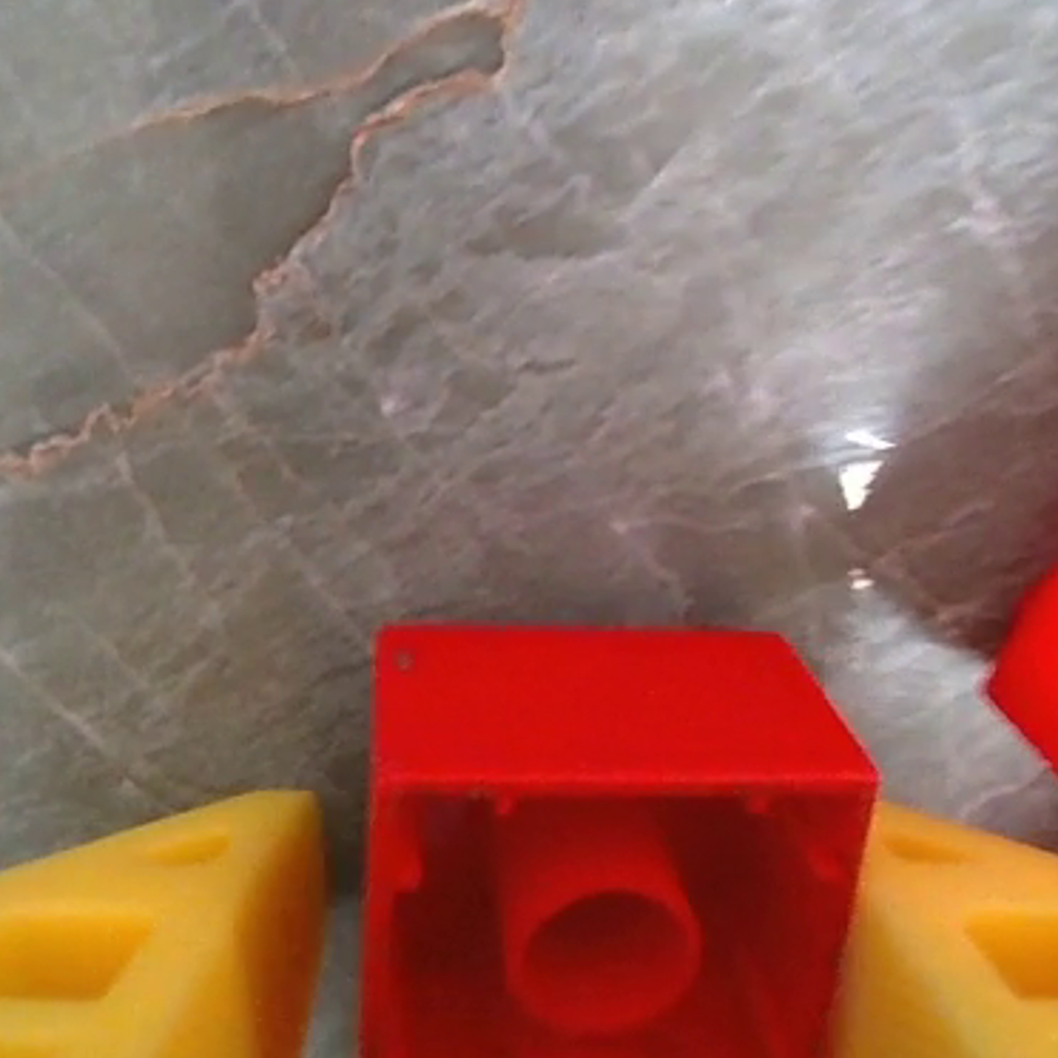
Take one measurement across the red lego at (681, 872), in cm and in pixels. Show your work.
True size ≈ 3.2 cm
Edge pixels: (369, 866), (855, 876)
Size in the image = √((855 − 369)² + (876 − 866)²) = 486 px
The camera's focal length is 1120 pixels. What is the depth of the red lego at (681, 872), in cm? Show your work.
Depth = focal length × true size ÷ size in the image = 1120 × 3.2 ÷ 486 = 7.4 cm
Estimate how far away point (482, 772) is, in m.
0.070
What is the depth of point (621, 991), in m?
0.078
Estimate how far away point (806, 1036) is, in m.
0.078
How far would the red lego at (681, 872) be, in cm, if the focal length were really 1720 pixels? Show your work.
Depth = focal length × true size ÷ size in the image = 1720 × 3.2 ÷ 486 = 11.3 cm
